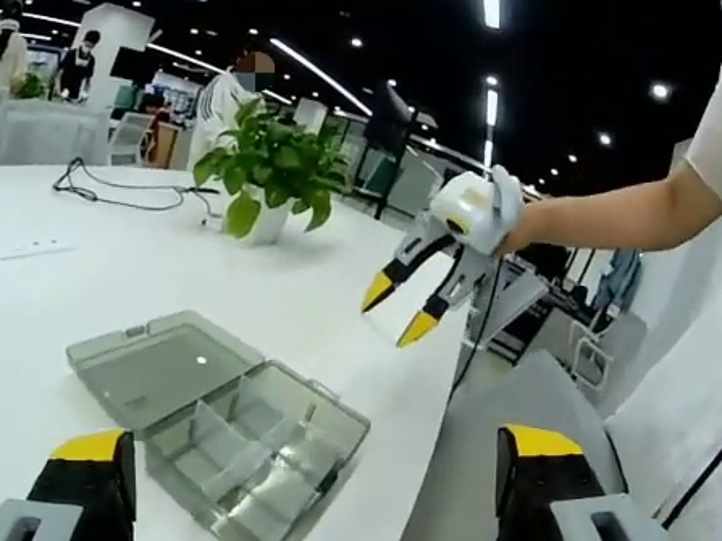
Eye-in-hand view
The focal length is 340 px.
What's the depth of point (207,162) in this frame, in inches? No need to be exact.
25
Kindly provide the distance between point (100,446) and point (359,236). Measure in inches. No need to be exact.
50
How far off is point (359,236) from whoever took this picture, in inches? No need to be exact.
52
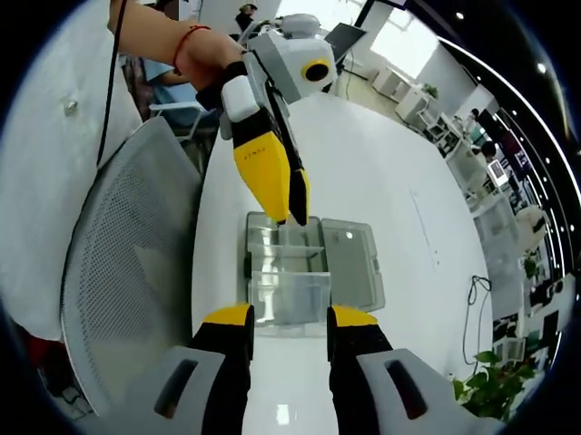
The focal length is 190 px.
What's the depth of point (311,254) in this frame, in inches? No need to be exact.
12
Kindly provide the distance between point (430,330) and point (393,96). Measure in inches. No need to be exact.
200
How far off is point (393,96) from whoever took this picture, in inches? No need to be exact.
137
